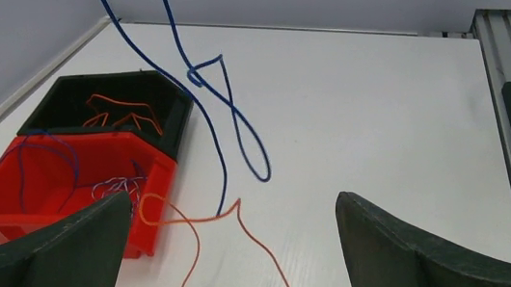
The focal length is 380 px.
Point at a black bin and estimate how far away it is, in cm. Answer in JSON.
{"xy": [74, 106], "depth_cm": 51.7}
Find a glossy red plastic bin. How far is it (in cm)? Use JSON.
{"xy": [106, 154], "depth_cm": 42.0}
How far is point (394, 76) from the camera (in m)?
0.557
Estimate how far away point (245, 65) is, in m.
0.621
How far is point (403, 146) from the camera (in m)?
0.457
